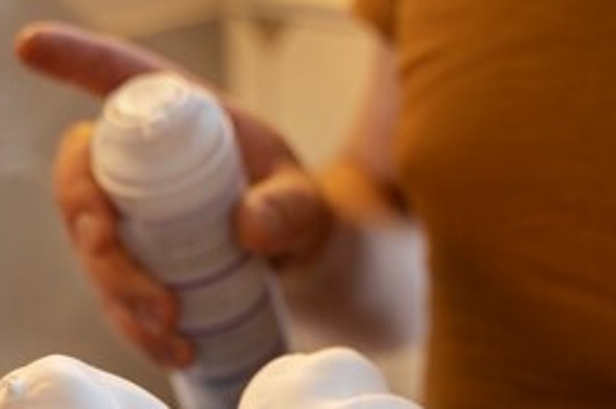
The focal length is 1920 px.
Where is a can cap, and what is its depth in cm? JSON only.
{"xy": [163, 139], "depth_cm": 79.0}
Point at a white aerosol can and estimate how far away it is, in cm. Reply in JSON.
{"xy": [191, 238], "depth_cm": 81.1}
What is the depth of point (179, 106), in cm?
78.8
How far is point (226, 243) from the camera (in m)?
0.826
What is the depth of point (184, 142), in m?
0.791
